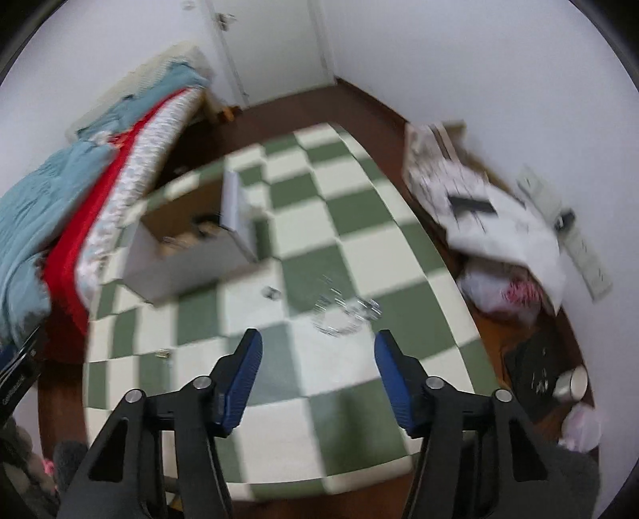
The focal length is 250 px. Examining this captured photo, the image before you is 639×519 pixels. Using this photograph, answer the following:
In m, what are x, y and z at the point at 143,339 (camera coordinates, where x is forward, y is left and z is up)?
(0.269, 0.242, -0.094)

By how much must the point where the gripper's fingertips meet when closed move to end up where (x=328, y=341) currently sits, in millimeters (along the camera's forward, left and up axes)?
(102, -9, -32)

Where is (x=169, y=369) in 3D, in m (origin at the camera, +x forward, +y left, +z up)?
(0.241, 0.179, -0.118)

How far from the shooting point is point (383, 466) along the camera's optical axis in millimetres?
159

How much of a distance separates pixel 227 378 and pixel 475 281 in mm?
694

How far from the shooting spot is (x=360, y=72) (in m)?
1.339

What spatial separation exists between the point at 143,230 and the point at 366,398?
1.252 ft

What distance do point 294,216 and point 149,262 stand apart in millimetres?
234

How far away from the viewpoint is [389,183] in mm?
331

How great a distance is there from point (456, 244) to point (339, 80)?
213.1 cm

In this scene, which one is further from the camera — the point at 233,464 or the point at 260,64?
the point at 260,64

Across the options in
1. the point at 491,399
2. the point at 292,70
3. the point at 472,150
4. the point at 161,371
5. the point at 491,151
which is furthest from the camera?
the point at 292,70

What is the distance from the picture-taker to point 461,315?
217mm

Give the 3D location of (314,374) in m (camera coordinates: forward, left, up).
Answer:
(0.217, 0.004, -0.097)

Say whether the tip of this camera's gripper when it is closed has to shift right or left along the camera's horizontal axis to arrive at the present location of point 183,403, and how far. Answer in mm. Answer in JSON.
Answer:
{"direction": "left", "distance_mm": 44}

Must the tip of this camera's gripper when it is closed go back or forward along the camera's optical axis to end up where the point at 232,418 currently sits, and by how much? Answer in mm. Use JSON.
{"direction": "back", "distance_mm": 62}

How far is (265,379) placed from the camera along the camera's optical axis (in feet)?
0.727

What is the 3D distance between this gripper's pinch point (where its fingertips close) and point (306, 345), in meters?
0.111

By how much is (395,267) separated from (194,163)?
5.560 ft

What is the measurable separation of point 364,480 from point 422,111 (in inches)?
52.13

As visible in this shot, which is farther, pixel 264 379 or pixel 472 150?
pixel 472 150

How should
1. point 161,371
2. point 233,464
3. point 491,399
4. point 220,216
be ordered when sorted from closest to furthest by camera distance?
point 491,399
point 233,464
point 161,371
point 220,216

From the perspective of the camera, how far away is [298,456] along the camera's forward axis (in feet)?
0.577

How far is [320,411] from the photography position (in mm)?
197

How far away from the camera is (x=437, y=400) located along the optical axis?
0.064 m

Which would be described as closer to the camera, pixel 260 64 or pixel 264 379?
pixel 264 379

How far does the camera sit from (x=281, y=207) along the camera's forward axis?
0.344 m
